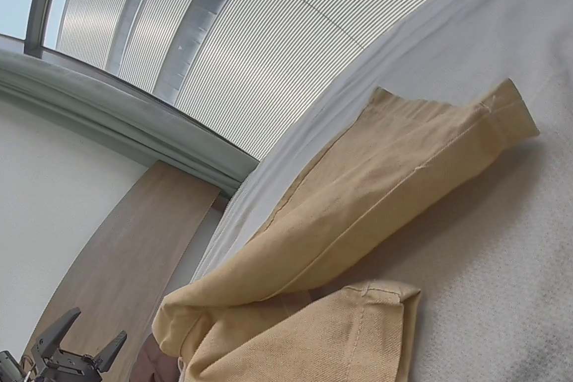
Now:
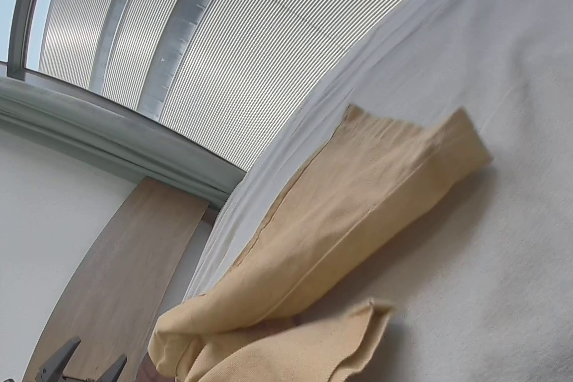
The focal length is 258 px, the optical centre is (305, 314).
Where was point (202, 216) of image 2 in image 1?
[213, 204]
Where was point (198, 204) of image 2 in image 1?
[210, 191]
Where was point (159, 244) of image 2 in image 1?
[168, 229]
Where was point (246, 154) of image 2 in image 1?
[259, 144]
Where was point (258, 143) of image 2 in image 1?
[273, 134]
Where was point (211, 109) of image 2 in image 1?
[228, 95]
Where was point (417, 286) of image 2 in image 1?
[461, 258]
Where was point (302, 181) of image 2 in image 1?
[323, 162]
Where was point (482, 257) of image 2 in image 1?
[533, 229]
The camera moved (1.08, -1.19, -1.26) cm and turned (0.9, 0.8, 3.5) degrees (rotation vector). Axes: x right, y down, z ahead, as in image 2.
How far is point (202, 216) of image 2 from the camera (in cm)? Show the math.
Match in image 1: (213, 204)
Lens distortion: too large to triangulate
Depth ≈ 127.6 cm
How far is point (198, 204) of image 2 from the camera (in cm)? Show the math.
Match in image 1: (210, 191)
Lens distortion: too large to triangulate
Depth ≈ 126.9 cm
